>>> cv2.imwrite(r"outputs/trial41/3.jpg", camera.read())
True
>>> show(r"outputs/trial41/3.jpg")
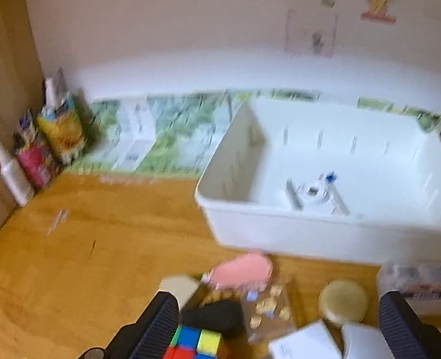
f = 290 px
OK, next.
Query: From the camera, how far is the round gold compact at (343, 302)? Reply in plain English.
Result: Looks like 25.7 centimeters.
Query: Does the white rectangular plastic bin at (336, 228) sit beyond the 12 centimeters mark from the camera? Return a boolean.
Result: True
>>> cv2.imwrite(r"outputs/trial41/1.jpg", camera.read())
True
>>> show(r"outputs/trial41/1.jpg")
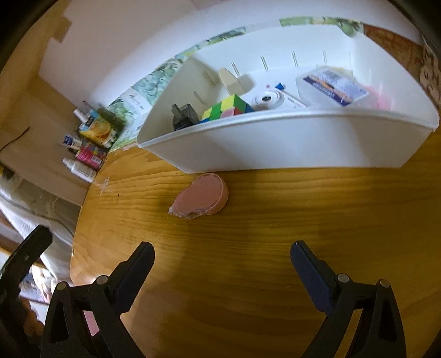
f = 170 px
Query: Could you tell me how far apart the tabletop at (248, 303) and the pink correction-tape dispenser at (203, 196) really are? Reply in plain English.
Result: Best guess: 12.3 centimeters.
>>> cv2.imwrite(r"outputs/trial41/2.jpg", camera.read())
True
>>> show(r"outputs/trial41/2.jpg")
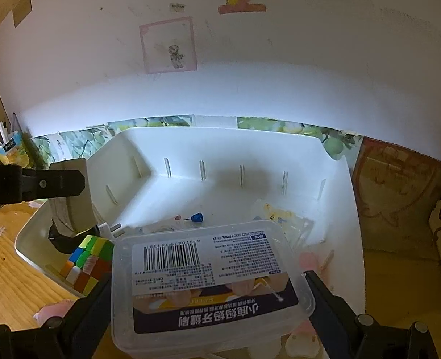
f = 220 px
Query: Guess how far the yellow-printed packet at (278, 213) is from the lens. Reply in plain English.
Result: That's 23.7 centimeters.
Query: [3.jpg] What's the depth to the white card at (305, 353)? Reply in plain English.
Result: 21.6 centimeters.
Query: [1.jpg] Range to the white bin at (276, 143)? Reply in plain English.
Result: Around 13.1 centimeters.
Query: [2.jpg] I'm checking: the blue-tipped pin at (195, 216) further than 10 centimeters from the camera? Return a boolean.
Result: True
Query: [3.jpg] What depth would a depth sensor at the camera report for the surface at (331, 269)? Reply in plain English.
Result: Depth: 30.5 centimeters.
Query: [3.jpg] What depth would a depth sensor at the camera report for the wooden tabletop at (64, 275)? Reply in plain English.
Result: The depth is 35.5 centimeters.
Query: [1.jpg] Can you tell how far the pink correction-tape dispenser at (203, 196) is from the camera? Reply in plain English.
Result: 18.9 centimeters from the camera.
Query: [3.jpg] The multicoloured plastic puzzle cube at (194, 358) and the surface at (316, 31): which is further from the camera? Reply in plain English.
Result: The surface at (316, 31) is more distant.
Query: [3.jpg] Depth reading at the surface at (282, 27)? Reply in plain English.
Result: It's roughly 37.4 centimeters from the lens.
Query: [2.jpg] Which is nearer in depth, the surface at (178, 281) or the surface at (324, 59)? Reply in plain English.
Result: The surface at (178, 281), by the look of it.
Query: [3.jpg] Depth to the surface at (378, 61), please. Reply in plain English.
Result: Roughly 35.6 centimeters.
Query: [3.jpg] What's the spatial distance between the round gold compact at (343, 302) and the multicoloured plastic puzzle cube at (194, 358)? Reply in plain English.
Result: It's about 16.1 centimeters.
